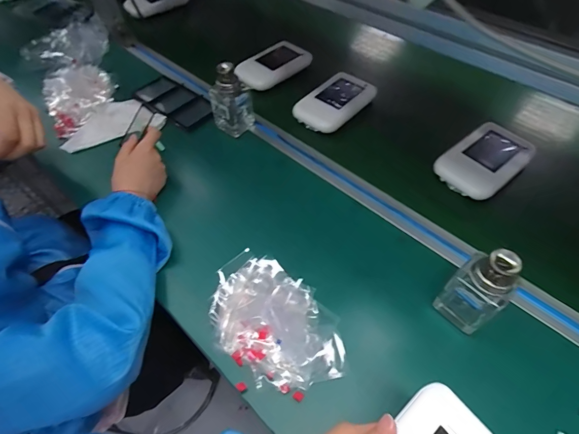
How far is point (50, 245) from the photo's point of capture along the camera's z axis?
0.580 metres

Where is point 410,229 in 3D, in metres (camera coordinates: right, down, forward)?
(0.174, 0.019, 0.491)

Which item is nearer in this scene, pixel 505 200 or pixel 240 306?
pixel 240 306

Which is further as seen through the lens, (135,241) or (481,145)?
(481,145)

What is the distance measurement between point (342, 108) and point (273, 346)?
433mm

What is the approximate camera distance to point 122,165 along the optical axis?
525 millimetres

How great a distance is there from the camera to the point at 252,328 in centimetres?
40.8

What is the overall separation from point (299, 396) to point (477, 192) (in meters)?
0.387

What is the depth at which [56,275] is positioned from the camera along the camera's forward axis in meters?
0.522

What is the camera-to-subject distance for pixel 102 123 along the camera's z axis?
2.255 feet

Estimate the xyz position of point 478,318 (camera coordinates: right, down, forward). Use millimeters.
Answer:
(213, 114, 387)

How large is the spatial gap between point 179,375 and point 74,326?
1.068 ft

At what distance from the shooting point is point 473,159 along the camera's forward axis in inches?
21.48

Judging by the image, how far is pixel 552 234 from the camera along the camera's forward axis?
733mm

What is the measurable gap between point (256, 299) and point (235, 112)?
341 millimetres

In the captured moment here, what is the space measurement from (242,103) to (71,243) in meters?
0.379

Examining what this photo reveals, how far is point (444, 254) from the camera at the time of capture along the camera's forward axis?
0.458 meters

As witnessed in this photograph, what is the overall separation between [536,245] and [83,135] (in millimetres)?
967

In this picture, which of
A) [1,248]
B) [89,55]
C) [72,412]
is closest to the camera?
[72,412]

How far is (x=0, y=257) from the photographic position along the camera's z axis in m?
0.405

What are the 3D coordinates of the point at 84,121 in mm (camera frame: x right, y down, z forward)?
(-389, -182, 653)

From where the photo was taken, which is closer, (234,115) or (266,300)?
(266,300)

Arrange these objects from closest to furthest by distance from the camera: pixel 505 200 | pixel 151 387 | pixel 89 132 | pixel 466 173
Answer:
pixel 466 173 → pixel 151 387 → pixel 89 132 → pixel 505 200
